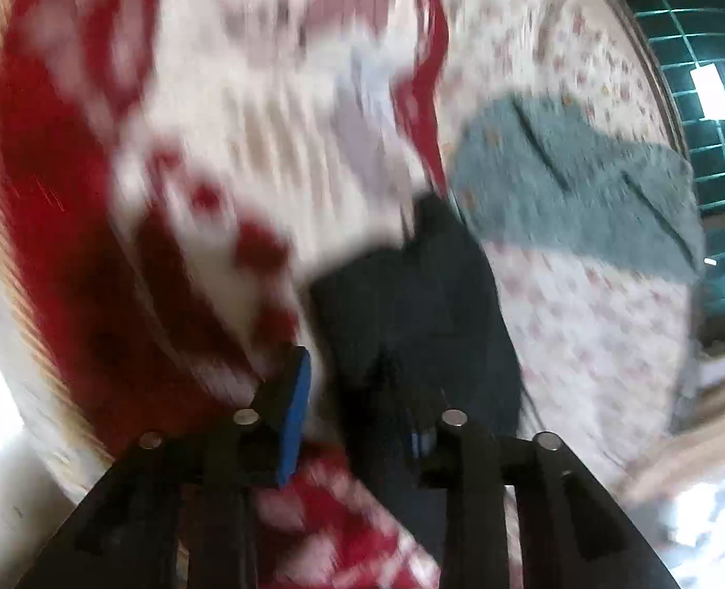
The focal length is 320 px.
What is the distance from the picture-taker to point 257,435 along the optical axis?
7.5cm

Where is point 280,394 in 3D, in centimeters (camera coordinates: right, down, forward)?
(-2.4, 3.0, 9.0)

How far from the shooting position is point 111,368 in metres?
0.079

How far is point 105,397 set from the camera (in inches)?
2.98

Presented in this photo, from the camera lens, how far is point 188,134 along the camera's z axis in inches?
4.43

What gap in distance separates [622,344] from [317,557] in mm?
740

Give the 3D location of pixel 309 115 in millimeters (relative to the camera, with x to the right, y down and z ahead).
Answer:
(-33, -114, 181)

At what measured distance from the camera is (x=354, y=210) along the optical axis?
19.3 centimetres

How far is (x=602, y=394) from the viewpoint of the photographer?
0.594 m

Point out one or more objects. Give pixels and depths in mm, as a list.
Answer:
- floral sheet [587, 316]: 524 mm
- grey-blue towel [578, 191]: 439 mm

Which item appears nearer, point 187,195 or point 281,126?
point 187,195

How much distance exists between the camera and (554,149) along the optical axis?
0.413 meters

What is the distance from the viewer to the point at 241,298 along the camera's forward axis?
4.73 inches

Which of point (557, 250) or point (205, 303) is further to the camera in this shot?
point (557, 250)

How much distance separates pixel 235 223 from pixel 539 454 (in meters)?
0.134

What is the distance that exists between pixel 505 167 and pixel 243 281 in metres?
0.454

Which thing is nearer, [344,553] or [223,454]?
[223,454]

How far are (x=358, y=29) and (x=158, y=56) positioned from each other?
190 mm
